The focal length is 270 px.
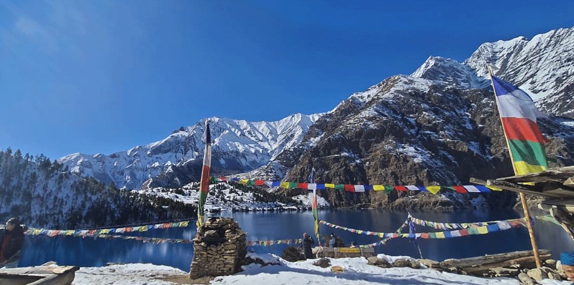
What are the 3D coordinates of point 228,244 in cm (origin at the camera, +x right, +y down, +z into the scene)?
(-265, 468, 1239)

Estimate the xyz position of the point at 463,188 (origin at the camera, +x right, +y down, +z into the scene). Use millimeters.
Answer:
(7956, 2101, 12213)

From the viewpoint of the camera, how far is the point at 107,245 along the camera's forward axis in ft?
188

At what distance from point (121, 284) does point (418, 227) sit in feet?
232

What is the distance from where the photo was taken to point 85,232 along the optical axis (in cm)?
1839

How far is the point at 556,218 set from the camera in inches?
220

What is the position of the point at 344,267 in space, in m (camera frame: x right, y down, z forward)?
(2.62, 5.71, 12.35)

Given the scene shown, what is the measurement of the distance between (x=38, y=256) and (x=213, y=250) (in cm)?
5396

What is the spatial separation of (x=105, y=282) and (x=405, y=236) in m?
16.1

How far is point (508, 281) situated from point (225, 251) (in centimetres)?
1182

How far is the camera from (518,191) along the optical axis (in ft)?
18.8

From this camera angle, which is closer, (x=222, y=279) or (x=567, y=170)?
(x=567, y=170)

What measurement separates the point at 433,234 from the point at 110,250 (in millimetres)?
56150

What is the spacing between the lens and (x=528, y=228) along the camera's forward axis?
32.2ft

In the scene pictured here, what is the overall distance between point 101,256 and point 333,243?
4315 cm

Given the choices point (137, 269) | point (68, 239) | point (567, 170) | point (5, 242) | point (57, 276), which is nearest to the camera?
point (567, 170)

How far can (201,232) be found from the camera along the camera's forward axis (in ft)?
42.5

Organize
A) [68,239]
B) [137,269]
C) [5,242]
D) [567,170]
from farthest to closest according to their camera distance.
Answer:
[68,239], [137,269], [5,242], [567,170]

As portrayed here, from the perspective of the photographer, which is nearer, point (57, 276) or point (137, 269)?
point (57, 276)

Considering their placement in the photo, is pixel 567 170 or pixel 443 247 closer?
pixel 567 170

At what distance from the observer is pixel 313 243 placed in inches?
747

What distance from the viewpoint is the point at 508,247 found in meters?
42.7

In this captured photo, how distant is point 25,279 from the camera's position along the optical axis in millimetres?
6066
